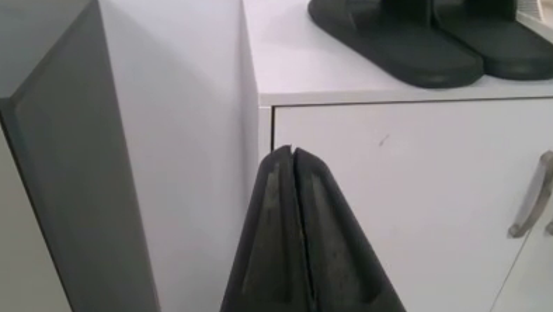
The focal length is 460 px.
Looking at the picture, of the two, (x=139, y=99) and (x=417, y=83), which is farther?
(x=139, y=99)

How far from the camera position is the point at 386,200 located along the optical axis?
1.367 feet

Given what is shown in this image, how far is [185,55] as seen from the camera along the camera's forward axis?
1.828 feet

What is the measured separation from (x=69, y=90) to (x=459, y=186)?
35.5 cm

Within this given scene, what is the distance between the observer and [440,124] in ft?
1.242

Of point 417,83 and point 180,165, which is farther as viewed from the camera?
point 180,165

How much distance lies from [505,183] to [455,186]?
0.150ft

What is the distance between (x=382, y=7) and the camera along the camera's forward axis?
17.71 inches

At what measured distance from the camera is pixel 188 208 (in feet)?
2.173

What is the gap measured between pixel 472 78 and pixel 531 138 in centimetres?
8.0

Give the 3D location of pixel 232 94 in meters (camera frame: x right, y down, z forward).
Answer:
(-0.057, -0.077, 0.589)

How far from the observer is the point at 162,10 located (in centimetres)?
52.9

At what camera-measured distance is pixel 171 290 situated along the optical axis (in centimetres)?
75.6

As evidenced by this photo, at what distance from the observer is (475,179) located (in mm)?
412

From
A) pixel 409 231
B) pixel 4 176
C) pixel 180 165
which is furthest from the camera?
pixel 180 165

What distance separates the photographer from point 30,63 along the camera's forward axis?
0.341m

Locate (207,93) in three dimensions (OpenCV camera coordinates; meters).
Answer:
(-0.088, -0.078, 0.584)

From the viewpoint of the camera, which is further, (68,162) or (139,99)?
(139,99)

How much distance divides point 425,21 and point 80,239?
36.5cm

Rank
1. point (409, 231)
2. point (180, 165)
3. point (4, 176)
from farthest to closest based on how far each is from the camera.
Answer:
point (180, 165)
point (409, 231)
point (4, 176)

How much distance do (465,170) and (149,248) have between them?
481 millimetres

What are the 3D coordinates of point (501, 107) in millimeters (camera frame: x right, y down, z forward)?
(180, -38, 377)

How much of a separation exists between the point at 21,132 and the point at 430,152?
0.314 meters
